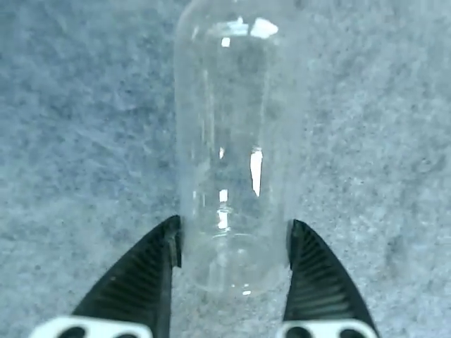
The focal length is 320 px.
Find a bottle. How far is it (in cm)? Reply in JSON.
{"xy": [235, 79], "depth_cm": 11.6}
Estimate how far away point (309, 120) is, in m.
0.13
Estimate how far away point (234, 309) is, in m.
0.15
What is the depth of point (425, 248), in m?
0.15
